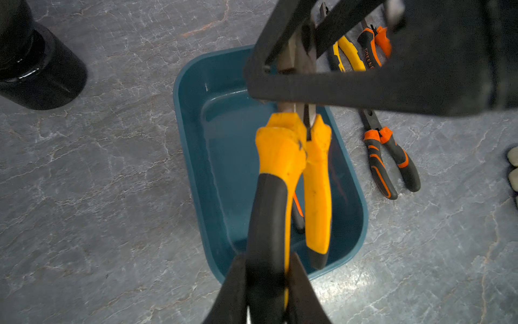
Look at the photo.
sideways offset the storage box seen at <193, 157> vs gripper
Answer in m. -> 0.07 m left
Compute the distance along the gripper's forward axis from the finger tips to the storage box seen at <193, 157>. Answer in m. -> 0.11 m
